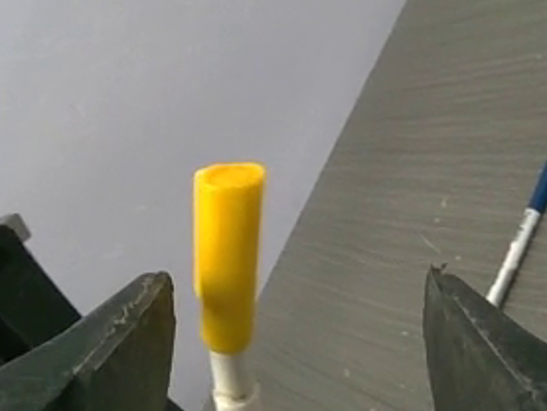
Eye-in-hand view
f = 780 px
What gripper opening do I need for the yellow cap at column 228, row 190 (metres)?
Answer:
0.012 metres
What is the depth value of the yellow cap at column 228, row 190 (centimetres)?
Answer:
13.9 centimetres
